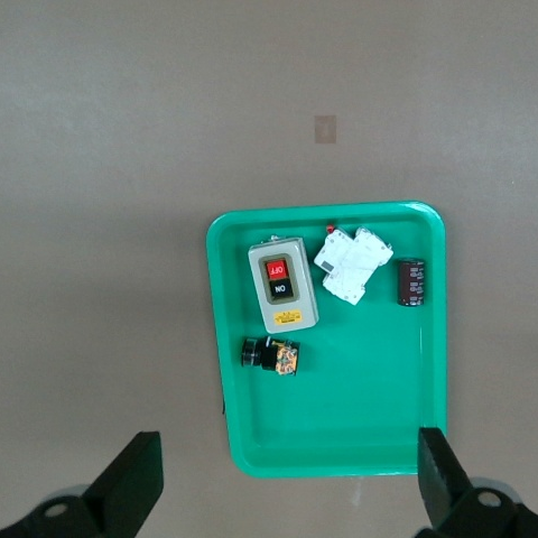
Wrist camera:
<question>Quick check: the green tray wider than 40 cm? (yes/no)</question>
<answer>No</answer>
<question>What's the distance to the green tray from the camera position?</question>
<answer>54.9 cm</answer>
